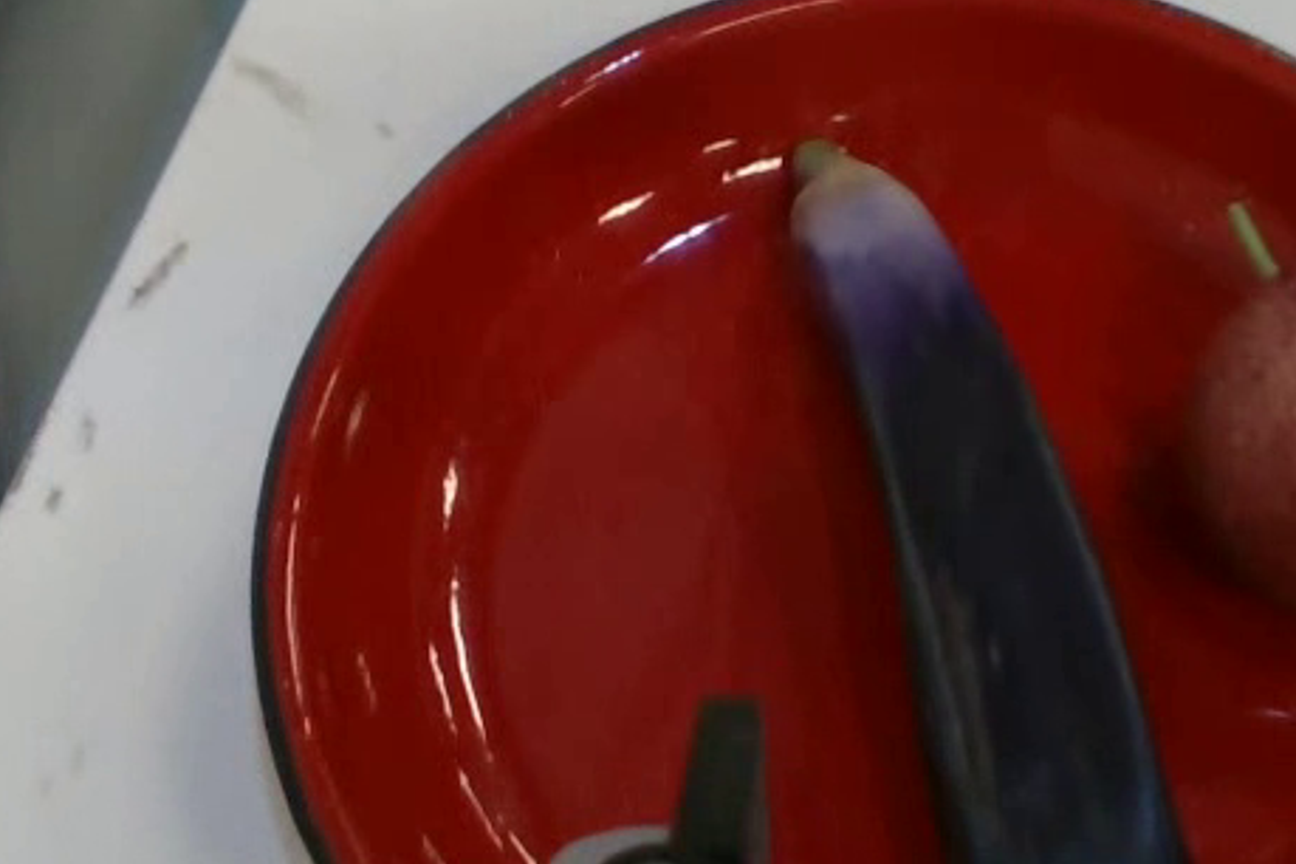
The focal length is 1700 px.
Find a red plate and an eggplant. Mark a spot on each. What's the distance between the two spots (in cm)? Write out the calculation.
Red plate: at (574, 489), depth ~ 34.8 cm
Eggplant: at (1051, 792), depth ~ 27.7 cm
Offset in the image plane ~ 10.0 cm
Depth offset = 34.8 - 27.7 = 7.1 cm
Straight-line distance = sqrt(offset in the image plane**2 + depth offset**2) = sqrt(10.0**2 + 7.1**2) = 12.3 cm
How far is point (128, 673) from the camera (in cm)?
33.7
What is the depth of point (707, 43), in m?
0.361
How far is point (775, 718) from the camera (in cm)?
32.4
